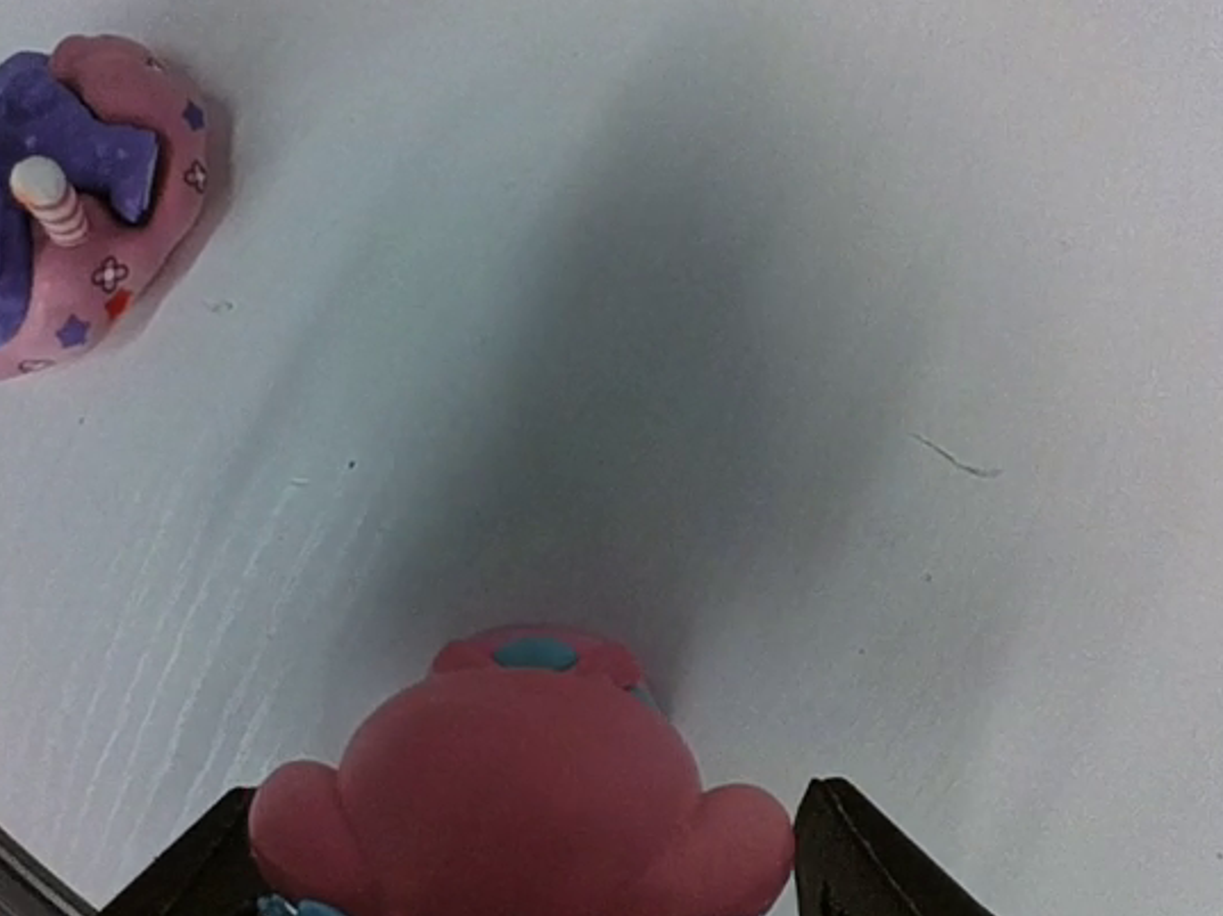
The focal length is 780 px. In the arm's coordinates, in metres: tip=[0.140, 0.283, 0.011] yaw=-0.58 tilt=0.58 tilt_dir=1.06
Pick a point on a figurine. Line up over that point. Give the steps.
Figurine: at (515, 821)
Spot straight below the gripper: (536, 833)
Offset right in the picture ≈ 0.000 m
Offset up in the picture ≈ 0.013 m
Picture right, in the arm's axes = (cos(yaw), sin(yaw)) = (cos(-0.58), sin(-0.58)) = (0.836, -0.548)
Picture up, in the arm's axes = (-sin(yaw), cos(yaw)) = (0.548, 0.836)
Move = offset right × picture right + offset up × picture up = 0.000 × (0.836, -0.548) + 0.013 × (0.548, 0.836) = (0.007, 0.011) m
Target = tip + move = (0.140, 0.283) + (0.007, 0.011) = (0.147, 0.294) m
Length of the move = √(0.007² + 0.011²) = 0.013 m
Lined up before moving (within 0.02 m)? 0.013 < 0.02, so yes
